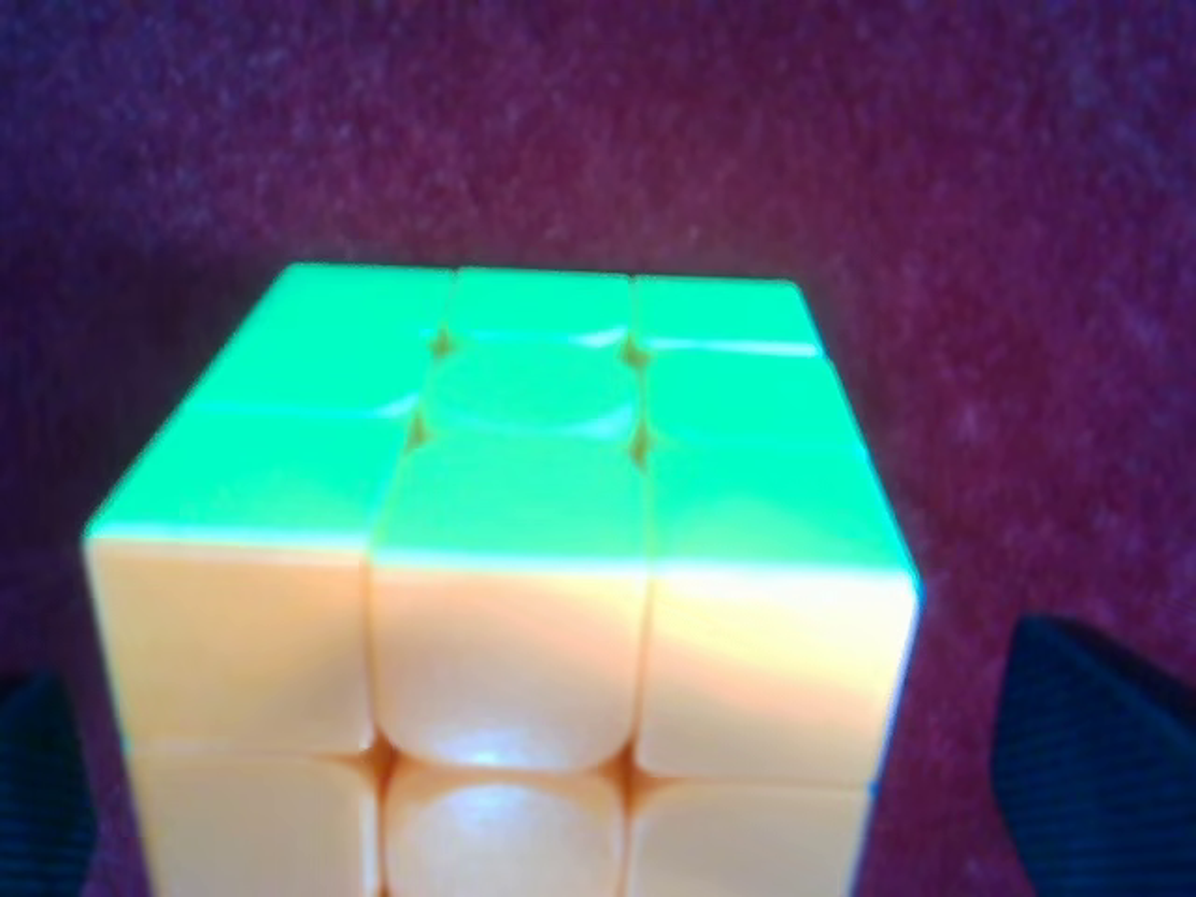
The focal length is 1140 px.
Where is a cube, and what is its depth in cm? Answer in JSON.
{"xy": [509, 589], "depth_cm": 7.9}
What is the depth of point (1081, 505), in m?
0.14
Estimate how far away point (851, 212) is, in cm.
12.3
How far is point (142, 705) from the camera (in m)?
0.08
